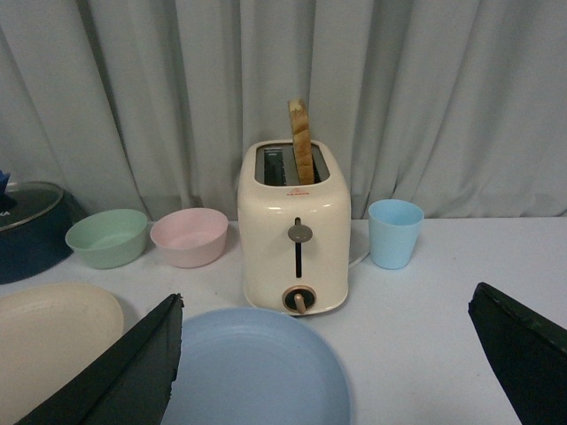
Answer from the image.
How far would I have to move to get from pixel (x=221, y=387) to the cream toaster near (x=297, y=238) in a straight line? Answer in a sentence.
A string stretched from pixel (x=221, y=387) to the cream toaster near (x=297, y=238) would measure 6.6 inches.
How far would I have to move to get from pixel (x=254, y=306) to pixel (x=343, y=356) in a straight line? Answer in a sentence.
A string stretched from pixel (x=254, y=306) to pixel (x=343, y=356) would measure 4.7 inches.
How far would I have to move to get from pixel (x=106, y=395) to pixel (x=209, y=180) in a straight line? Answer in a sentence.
A string stretched from pixel (x=106, y=395) to pixel (x=209, y=180) would measure 20.5 inches.
